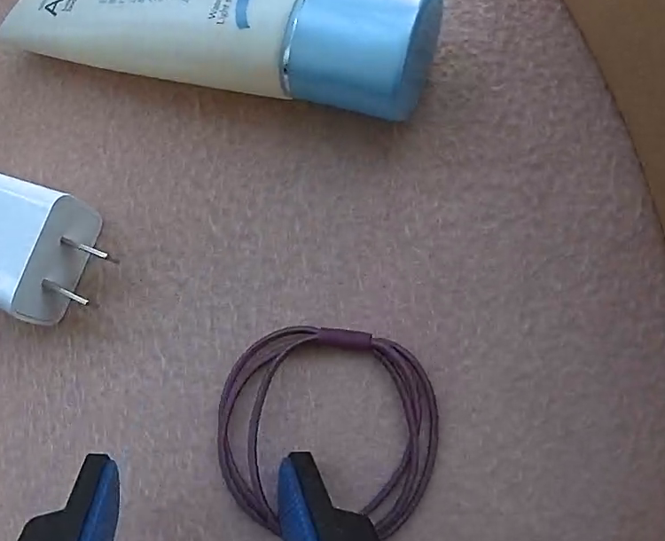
Estimate depth: point column 181, row 467. I need it in cm.
Answer: 13
Judging from the image, how far is point column 593, row 26 from point column 654, row 333? I need it in cm.
Answer: 8
I'm wondering how far point column 75, row 31 is from point column 411, row 142. I need it in cm.
Answer: 10
So how far away from us is point column 654, row 333 in this picture? I need it in cm.
Answer: 12
What distance is there between point column 181, row 467 and point column 511, row 309? I need it in cm.
Answer: 9
